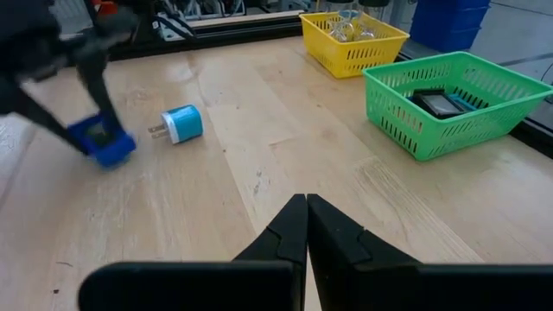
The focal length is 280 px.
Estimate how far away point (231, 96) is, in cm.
37.4
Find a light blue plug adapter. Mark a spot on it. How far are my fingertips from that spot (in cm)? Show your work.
Where the fingertips would meet: at (305, 206), depth ≈ 10.9 cm
Light blue plug adapter: at (183, 123), depth ≈ 28.5 cm
Forward = object depth - fingertip depth = 28.5 - 10.9 = 17.6 cm
Right of the fingertips ≈ -10.6 cm
Down from the fingertips ≈ -5.3 cm
Straight-line distance = √(forward² + right² + down²) = √(17.6² + (-10.6)² + (-5.3)²) = 21.2 cm
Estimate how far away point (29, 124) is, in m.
0.322
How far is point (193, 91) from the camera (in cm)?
38.7
